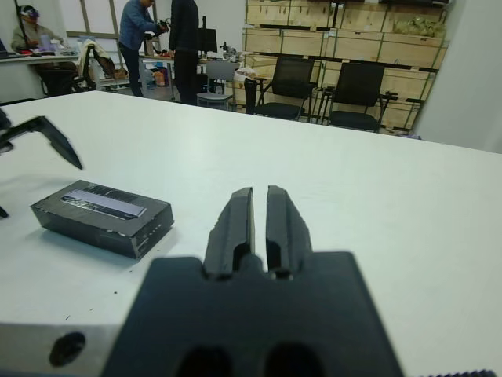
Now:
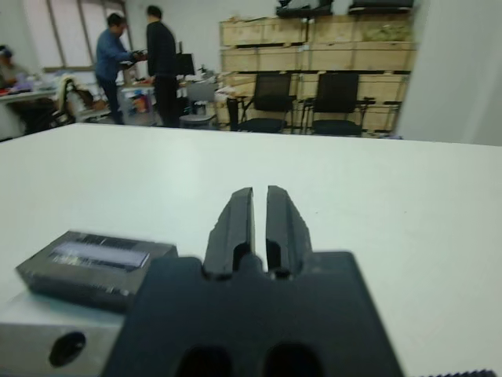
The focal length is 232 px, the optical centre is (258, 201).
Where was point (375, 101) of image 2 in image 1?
[397, 97]
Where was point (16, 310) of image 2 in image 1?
[30, 243]
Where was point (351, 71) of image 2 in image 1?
[376, 63]
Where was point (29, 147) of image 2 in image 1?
[49, 108]
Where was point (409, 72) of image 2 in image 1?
[436, 70]
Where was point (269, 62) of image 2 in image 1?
[292, 45]
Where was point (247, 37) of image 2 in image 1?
[272, 17]
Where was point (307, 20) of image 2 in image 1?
[336, 4]
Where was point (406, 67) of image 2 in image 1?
[434, 65]
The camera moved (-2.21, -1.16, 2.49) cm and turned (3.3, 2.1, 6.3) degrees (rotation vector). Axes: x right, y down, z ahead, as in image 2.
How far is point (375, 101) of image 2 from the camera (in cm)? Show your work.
In image 1: (397, 97)
Lens distortion: small
With the camera's turn undone = (397, 97) rotated by (-3.3, -2.1, -6.3) degrees = (372, 101)
Parallax in x = 372 - 375 = -3 px, too small to triangulate
Depth by eye ≈ 232.6 cm
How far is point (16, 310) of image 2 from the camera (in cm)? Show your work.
In image 1: (30, 243)
Lens distortion: too large to triangulate
Depth by eye ≈ 18.0 cm
